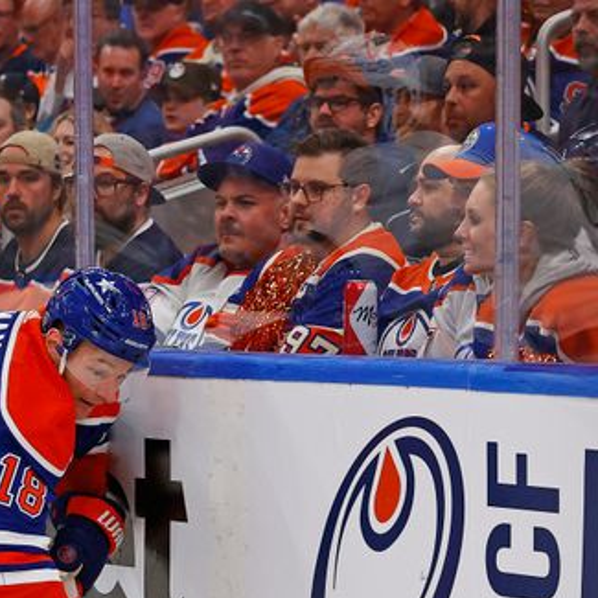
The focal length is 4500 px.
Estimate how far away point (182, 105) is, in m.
8.055
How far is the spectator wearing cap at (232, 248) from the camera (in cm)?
759.8
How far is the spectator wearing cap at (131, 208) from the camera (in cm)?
789.1
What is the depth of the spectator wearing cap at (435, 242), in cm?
673.0
